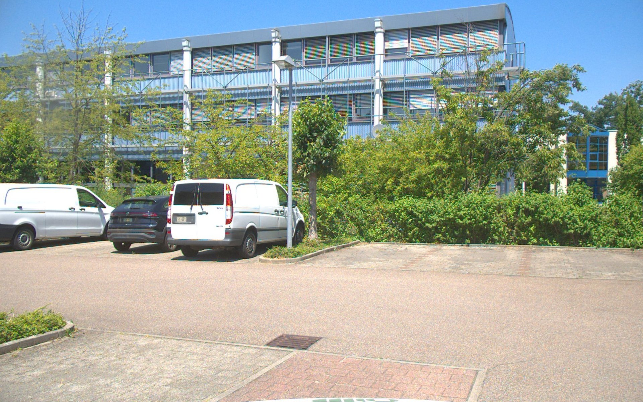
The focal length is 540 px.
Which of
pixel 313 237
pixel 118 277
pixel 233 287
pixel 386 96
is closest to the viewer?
pixel 233 287

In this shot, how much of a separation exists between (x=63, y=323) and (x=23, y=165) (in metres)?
14.0

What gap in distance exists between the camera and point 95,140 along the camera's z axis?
96.0ft

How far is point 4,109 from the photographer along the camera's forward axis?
31.8 m

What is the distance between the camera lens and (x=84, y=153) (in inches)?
1198

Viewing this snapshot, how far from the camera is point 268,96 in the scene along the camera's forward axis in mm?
30902

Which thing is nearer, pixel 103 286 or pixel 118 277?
pixel 103 286

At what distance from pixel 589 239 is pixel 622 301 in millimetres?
7665

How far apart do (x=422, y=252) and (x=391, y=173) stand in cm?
433

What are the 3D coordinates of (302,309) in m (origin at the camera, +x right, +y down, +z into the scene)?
(-0.34, 1.48, 7.56)

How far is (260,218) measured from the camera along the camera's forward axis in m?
13.7

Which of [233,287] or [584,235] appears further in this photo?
[584,235]

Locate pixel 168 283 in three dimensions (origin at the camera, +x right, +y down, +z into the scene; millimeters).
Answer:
(-2896, 1501, 9929)

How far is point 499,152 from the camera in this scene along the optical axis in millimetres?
18355

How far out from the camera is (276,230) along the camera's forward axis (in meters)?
14.7

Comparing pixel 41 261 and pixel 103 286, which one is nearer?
pixel 103 286

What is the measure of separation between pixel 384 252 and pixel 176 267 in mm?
5245

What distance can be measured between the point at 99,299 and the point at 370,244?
8908 mm

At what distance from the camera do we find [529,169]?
18.0m

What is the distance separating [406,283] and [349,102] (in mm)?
26474

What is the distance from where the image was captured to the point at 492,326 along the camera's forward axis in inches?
257

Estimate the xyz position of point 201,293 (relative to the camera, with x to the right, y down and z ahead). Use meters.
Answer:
(-2.04, 1.50, 8.82)

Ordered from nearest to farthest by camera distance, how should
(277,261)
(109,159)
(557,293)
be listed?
(557,293) < (277,261) < (109,159)
